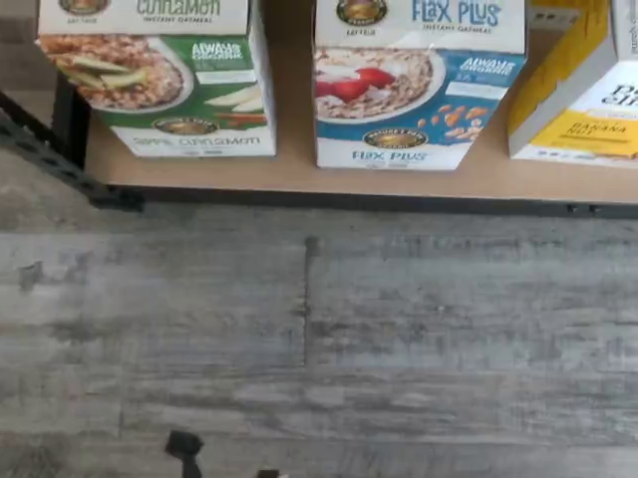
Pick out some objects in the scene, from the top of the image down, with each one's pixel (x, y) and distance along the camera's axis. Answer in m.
1. green oatmeal box: [169, 78]; 0.394 m
2. blue oatmeal box: [400, 84]; 0.392 m
3. yellow cereal box: [580, 106]; 0.420 m

